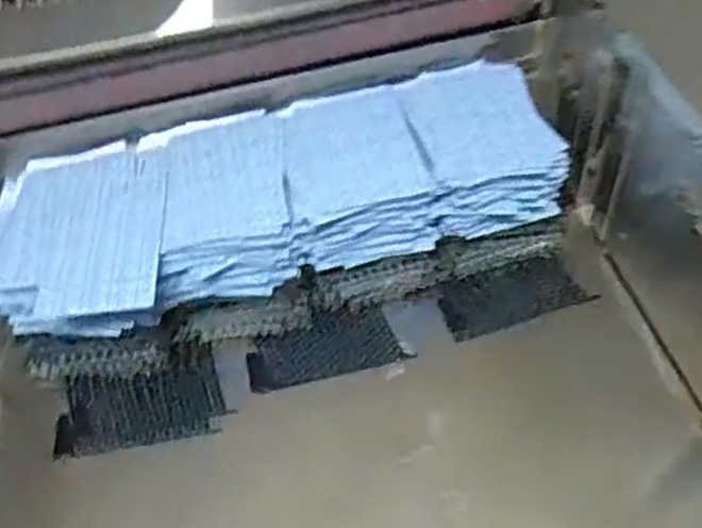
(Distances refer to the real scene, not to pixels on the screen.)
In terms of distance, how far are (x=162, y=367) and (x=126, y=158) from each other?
0.232 metres

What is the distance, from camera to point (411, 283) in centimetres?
80.1

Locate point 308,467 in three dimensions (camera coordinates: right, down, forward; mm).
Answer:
(-42, 204, 722)

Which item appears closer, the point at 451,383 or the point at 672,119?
the point at 672,119

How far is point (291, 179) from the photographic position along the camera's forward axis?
746 mm

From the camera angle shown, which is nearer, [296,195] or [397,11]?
[296,195]

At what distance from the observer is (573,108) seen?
0.821 meters

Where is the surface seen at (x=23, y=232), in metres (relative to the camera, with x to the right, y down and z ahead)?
(-0.339, -0.033, 0.748)

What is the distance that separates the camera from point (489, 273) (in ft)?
2.663

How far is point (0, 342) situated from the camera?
822 mm

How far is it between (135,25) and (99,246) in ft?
1.104

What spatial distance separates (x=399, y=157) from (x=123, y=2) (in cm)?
42.7

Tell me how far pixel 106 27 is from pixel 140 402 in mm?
471

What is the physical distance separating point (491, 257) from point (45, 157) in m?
0.511

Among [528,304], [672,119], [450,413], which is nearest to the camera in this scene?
[672,119]

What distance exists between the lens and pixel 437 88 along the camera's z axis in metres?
0.815

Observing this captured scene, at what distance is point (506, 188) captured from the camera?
0.747 m

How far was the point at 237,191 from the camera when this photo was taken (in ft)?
2.440

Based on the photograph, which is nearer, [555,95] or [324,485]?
[324,485]

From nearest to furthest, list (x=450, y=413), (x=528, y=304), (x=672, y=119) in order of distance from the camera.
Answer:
(x=672, y=119)
(x=450, y=413)
(x=528, y=304)

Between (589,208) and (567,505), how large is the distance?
0.341m

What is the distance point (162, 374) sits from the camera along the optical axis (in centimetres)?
76.9

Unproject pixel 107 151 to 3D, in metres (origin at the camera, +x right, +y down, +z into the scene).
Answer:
(-0.268, -0.124, 0.795)
